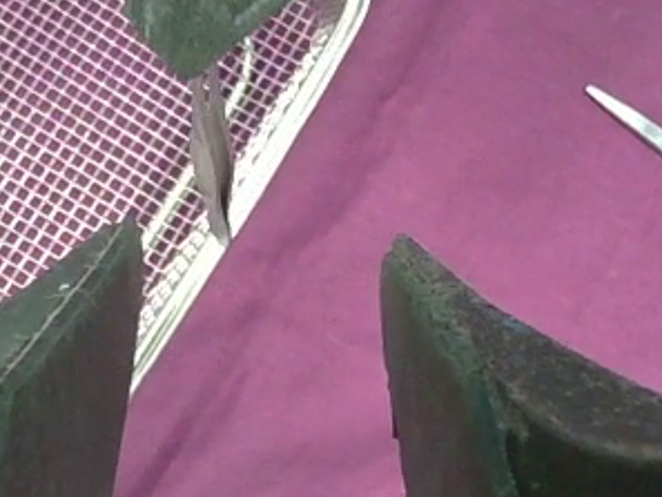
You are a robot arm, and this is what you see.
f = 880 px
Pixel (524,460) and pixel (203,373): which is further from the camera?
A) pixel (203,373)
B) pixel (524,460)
A
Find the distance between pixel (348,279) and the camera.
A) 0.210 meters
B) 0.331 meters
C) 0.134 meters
B
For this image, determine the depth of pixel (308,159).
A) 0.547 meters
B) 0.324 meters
B
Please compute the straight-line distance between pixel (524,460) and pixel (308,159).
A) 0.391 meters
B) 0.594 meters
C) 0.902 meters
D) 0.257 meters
D
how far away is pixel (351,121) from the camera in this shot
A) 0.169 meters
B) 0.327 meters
B
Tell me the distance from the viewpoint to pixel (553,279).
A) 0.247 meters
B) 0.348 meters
B
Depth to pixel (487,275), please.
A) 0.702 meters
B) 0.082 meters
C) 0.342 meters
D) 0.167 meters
C
